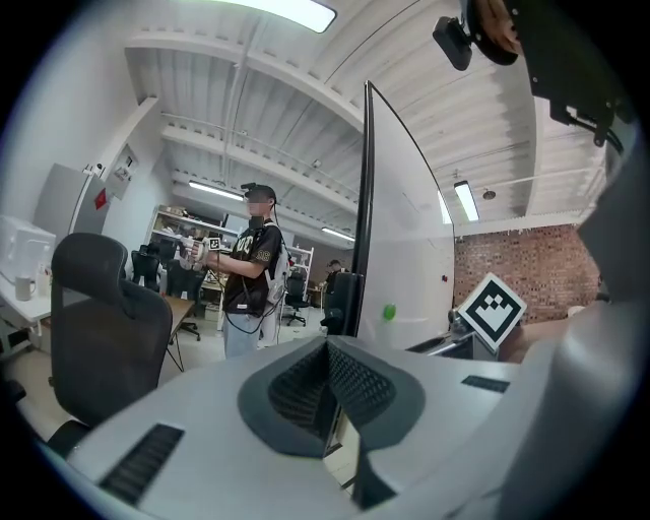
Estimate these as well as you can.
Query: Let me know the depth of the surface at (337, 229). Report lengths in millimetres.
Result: 4774 millimetres.
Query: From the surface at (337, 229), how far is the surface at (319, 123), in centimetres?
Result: 327.8 centimetres.
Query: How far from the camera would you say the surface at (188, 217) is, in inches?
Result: 116.8 inches.
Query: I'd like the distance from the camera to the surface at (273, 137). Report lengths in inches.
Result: 76.2 inches.
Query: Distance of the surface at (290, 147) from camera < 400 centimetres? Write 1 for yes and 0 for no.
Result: 1
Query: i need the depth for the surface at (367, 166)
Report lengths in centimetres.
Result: 25.8 centimetres.
